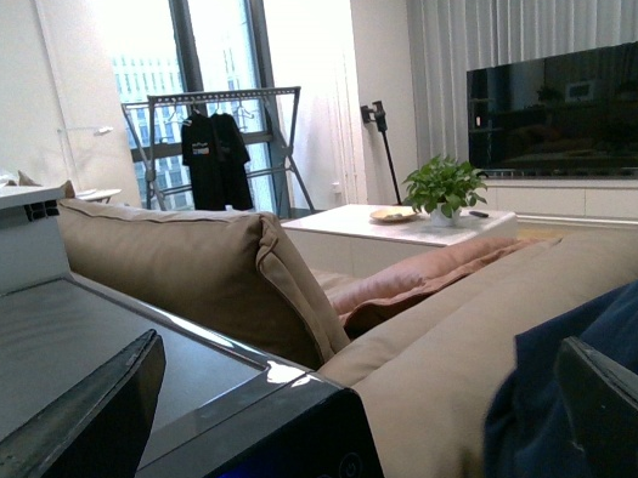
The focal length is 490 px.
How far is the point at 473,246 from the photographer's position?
121.6 centimetres

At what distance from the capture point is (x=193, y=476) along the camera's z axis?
21.7cm

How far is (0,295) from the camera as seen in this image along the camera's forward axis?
1.952 ft

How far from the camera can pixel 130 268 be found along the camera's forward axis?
2.659 ft

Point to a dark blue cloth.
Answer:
(547, 449)

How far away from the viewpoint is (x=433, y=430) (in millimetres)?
431

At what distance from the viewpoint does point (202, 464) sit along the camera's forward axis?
0.23 metres

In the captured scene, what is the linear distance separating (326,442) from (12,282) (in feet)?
1.73

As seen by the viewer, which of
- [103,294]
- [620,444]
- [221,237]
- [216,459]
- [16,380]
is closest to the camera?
[620,444]

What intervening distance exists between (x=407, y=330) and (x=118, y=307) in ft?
1.32

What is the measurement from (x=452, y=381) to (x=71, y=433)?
48.2 cm

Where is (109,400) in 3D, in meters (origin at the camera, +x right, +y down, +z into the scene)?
(-0.034, 0.026, 0.076)

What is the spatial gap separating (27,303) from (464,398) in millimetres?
497

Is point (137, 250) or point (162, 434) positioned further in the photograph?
point (137, 250)

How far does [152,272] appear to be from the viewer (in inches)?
30.34

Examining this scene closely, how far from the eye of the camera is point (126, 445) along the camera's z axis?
8.3 cm

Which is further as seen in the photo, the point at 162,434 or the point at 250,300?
the point at 250,300

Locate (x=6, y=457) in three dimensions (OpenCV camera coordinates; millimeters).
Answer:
(-42, 30, 63)
